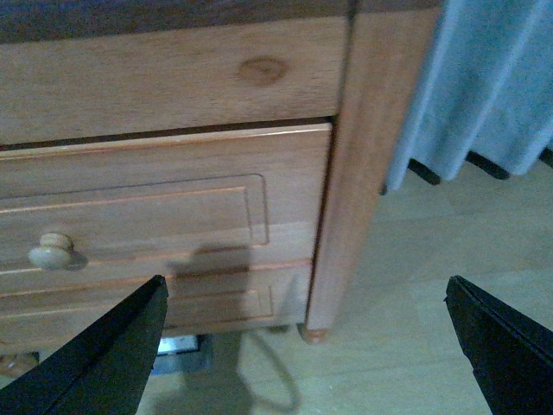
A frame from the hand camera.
**Question:** How much is the distance from the surface at (78, 297) to the surface at (79, 112)?
1) 5.4 inches
2) 8.2 inches
**Answer:** 2

**Question:** Tell which is farther away: the surface at (79, 112) or the surface at (31, 37).
1) the surface at (79, 112)
2) the surface at (31, 37)
**Answer:** 1

**Question:** How far off is the surface at (223, 77) from the surface at (85, 73)?
1) 2.4 inches
2) 4.5 inches
**Answer:** 1

**Question:** How much distance separates the camera from the surface at (254, 58)?
1) 20.4 inches
2) 11.2 inches
3) 6.2 inches
**Answer:** 3

**Question:** Report the depth difference of the surface at (78, 297) with respect to the surface at (85, 73).
1) 4.1 inches
2) 6.2 inches
**Answer:** 2

**Question:** is the surface at (223, 77) closer than 3.7 inches to the camera
1) No
2) Yes
**Answer:** 1

**Question:** For this image, determine the depth of the surface at (341, 200).
1) 14.5 inches
2) 22.2 inches
3) 9.5 inches
**Answer:** 3

